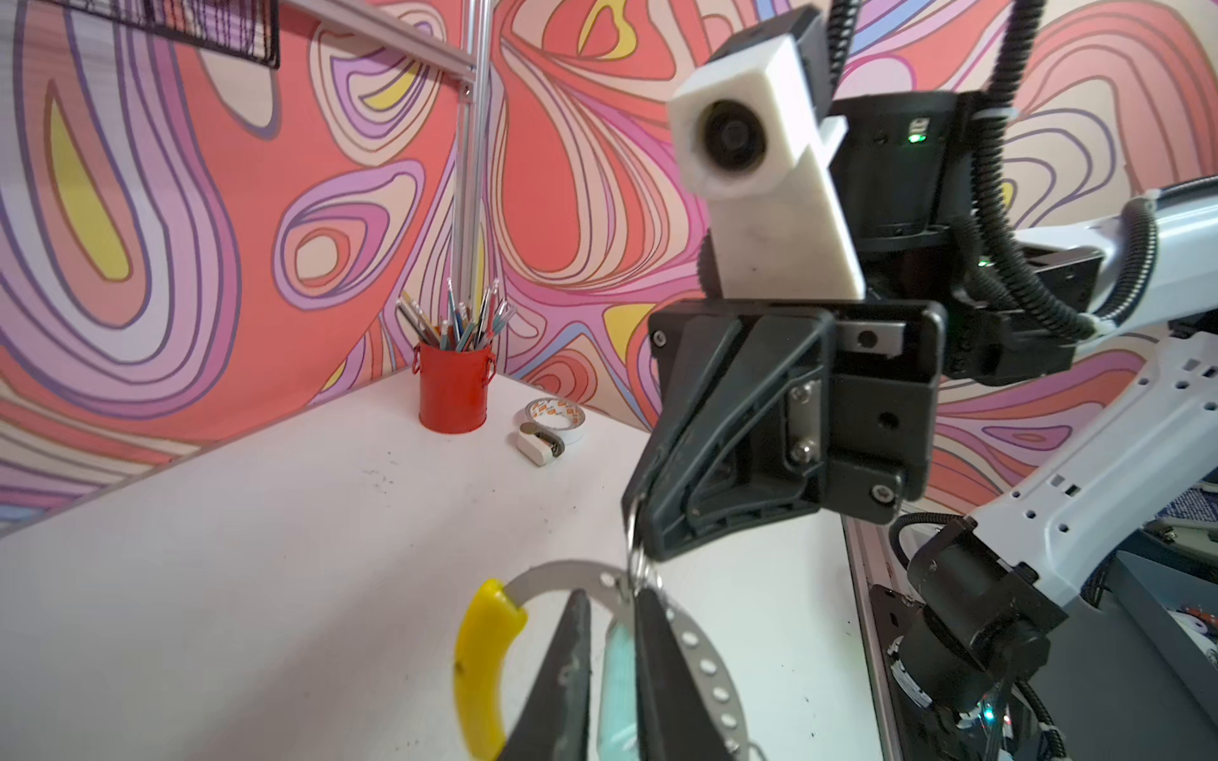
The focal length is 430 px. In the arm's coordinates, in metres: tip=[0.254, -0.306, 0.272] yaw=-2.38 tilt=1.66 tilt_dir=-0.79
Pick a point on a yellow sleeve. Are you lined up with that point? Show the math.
Yellow sleeve: pixel (483, 664)
Going straight down, the gripper lands: below the picture
Offset right in the picture ≈ -0.024 m
Offset up in the picture ≈ -0.010 m, after correcting for the viewing angle (in raw pixels, the point is above the landing spot)
Picture right, in the arm's axes = (cos(yaw), sin(yaw)) = (cos(-2.38), sin(-2.38)) = (-0.724, -0.690)
Picture up, in the arm's axes = (-sin(yaw), cos(yaw)) = (0.690, -0.724)
Move = offset right * picture right + offset up * picture up = -0.024 * (-0.724, -0.690) + (-0.010) * (0.690, -0.724) = (0.010, 0.024) m
New position = tip + move = (0.254, -0.306) + (0.010, 0.024) = (0.264, -0.282) m
Length of the move = sqrt(0.010^2 + 0.024^2) = 0.026 m
Lined up (within 0.02 m)? 0.026 >= 0.02, so no
